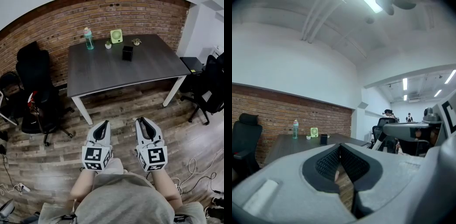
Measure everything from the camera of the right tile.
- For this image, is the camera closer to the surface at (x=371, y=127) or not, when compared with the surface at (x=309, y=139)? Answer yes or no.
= No.
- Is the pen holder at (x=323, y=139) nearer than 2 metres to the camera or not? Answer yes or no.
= Yes.
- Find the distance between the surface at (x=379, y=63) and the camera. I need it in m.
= 1.60
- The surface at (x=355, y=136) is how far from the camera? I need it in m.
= 1.77
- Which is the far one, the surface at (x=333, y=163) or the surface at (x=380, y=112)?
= surface at (x=380, y=112)
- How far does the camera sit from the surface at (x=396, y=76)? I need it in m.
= 1.30
